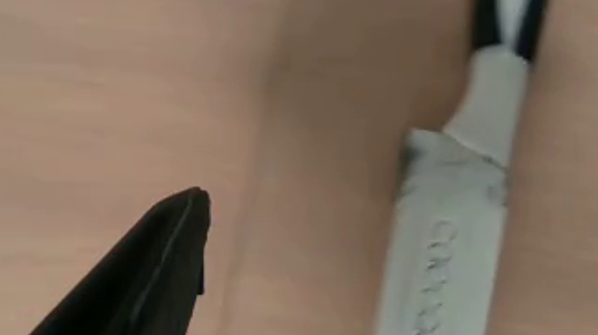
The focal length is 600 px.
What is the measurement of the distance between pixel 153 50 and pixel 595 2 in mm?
205

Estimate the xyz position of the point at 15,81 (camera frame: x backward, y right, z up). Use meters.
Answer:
(-0.291, -0.123, 0.037)

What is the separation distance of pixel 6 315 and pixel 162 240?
187 millimetres

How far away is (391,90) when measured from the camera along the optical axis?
27.0 cm

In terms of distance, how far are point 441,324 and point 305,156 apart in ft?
0.307

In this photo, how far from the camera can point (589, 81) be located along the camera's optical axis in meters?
0.261

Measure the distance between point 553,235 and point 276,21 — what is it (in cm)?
15.8

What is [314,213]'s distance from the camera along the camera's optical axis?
0.259 m

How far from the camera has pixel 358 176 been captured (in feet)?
0.857

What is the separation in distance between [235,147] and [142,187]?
4.3 cm

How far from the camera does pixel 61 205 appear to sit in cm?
27.3

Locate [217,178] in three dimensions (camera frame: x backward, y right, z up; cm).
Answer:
(-26.8, -3.4, -0.5)

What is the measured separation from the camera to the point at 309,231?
25.7cm

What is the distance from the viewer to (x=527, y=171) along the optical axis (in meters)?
0.253

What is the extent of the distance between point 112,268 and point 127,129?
0.617ft

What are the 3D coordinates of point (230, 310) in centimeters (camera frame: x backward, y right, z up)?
(-25.2, -2.8, -6.0)

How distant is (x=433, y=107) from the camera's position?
26.5cm

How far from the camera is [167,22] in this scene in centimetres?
29.2
